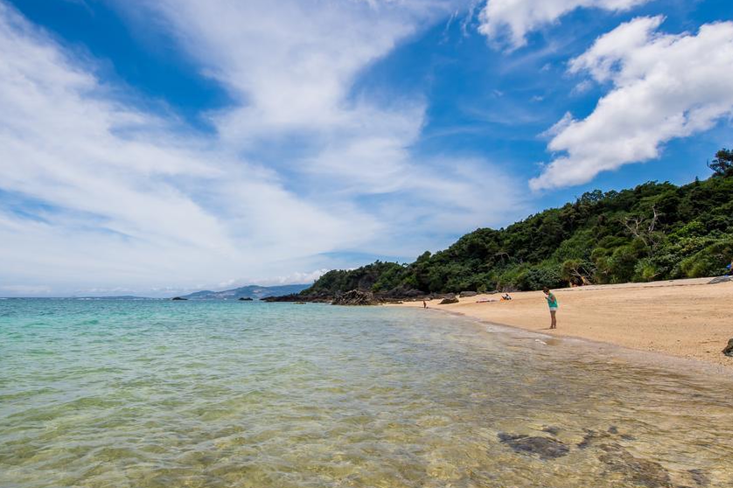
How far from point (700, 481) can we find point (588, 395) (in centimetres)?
381

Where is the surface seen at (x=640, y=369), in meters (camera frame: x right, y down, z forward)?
(6.07, 2.92, 11.30)

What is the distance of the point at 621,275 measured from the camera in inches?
1732

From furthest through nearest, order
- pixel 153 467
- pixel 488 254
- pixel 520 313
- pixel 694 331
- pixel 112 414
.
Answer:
pixel 488 254 → pixel 520 313 → pixel 694 331 → pixel 112 414 → pixel 153 467

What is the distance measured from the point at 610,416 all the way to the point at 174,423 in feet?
21.6

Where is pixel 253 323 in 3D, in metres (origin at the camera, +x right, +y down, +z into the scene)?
(-9.05, 6.19, 32.24)

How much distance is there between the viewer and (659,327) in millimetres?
18293

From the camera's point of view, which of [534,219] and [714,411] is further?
[534,219]

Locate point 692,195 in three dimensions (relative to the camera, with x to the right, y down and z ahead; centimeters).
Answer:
(3335, -502, 5317)

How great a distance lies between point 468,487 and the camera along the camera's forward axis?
4.60m

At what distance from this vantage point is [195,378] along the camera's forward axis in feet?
31.2

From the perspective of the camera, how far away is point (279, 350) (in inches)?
585

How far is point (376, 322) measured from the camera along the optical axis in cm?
3271

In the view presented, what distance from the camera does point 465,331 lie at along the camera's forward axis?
22806 millimetres

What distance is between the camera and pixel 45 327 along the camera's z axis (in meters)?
24.0

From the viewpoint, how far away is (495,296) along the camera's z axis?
5621 cm

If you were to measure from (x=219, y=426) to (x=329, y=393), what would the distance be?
2.67 metres

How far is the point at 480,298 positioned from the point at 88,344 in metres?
48.4

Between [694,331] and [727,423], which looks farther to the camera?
[694,331]

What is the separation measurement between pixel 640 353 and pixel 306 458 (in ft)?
39.5

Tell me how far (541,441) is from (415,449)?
171 centimetres

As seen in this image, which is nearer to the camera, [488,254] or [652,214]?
[652,214]

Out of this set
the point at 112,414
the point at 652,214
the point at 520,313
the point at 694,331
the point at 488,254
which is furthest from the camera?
the point at 488,254
